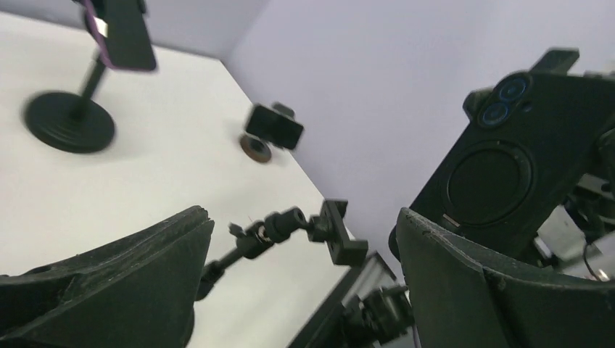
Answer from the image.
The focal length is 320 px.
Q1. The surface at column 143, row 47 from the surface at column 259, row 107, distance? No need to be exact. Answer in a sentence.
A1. The surface at column 143, row 47 and the surface at column 259, row 107 sit about 0.31 m from each other.

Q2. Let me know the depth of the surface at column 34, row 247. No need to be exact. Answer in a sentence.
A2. Seen from the camera, the surface at column 34, row 247 lies at a depth of 0.34 m.

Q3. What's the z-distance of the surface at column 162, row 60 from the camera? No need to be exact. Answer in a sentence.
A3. The camera is separated from the surface at column 162, row 60 by 0.73 m.

